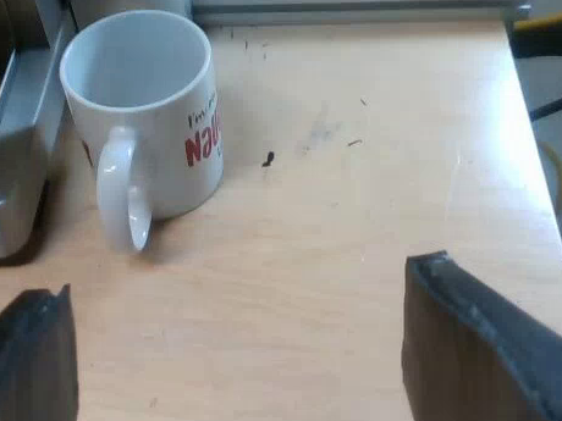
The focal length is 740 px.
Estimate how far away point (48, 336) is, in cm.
10.6
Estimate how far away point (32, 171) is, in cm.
42.2
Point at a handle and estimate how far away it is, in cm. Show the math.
Position in the image: (121, 188)
Edge pixels: (113, 129), (130, 251)
Size in pixels = sqrt((130 - 113)**2 + (251 - 129)**2) = 123 px
Real size ~ 6.4 cm
Depth = focal length * real size / size in pixels = 740 * 6.4 / 123 = 38.5 cm
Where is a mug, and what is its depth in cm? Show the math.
Position in the image: (137, 72)
Edge pixels: (121, 13), (179, 214)
Size in pixels = sqrt((179 - 121)**2 + (214 - 13)**2) = 209 px
Real size ~ 12.0 cm
Depth = focal length * real size / size in pixels = 740 * 12.0 / 209 = 42.5 cm
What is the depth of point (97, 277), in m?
0.418
